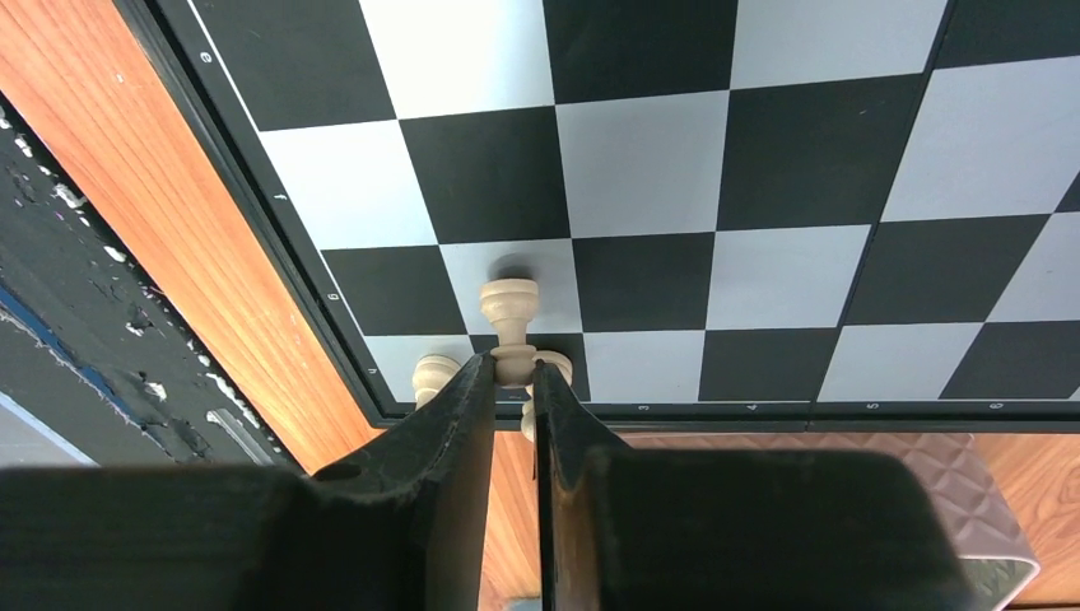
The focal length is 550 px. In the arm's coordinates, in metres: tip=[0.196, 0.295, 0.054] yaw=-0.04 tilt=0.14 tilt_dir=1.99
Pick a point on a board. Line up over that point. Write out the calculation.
Board: at (767, 175)
Going straight down, the gripper lands at: (512, 368)
Offset right in the picture ~ 0.058 m
Offset up in the picture ~ 0.051 m
Picture right, in the arm's axes = (cos(yaw), sin(yaw)) = (cos(-0.04), sin(-0.04)) = (0.999, -0.040)
Picture up, in the arm's axes = (-sin(yaw), cos(yaw)) = (0.040, 0.999)
Move = offset right * picture right + offset up * picture up = 0.058 * (0.999, -0.040) + 0.051 * (0.040, 0.999) = (0.060, 0.049) m
Target = tip + move = (0.196, 0.295) + (0.060, 0.049) = (0.256, 0.344) m
Distance to move = sqrt(0.060**2 + 0.049**2) = 0.077 m
Lined up before moving (within 0.02 m)? 0.077 >= 0.02, so no
